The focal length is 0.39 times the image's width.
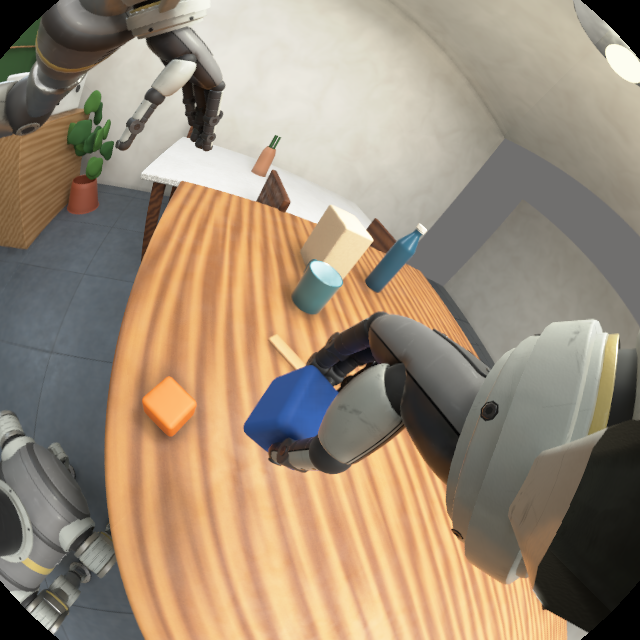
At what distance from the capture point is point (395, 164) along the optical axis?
8.241 feet

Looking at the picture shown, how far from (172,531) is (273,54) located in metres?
2.83

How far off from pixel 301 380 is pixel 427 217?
3877 mm

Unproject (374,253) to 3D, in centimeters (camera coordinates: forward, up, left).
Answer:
(107.0, 29.8, -24.4)

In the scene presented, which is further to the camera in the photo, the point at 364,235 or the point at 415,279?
the point at 415,279

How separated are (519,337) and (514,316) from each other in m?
0.45

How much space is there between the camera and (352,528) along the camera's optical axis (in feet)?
0.87

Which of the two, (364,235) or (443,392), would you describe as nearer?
(443,392)

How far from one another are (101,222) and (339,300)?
6.987ft

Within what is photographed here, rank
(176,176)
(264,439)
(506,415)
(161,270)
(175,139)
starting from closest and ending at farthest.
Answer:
(506,415)
(264,439)
(161,270)
(176,176)
(175,139)

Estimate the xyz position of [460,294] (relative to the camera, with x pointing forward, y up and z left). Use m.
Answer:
(5.135, 0.593, -3.268)

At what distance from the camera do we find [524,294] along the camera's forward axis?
3831 mm

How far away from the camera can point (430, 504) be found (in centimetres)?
34.8

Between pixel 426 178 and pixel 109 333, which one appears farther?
pixel 426 178

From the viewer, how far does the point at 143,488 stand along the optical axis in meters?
0.18

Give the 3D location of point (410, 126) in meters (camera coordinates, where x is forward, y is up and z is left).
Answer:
(2.121, 2.227, -1.041)

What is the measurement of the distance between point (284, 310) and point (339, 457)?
0.43 meters

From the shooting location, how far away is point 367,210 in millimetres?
2979

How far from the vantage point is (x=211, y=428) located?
0.903 feet

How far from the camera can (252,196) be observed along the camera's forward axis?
3.994 feet

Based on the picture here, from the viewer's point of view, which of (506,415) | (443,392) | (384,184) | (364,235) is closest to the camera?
(506,415)

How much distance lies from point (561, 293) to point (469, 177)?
2905mm

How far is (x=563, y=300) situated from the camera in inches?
121.88
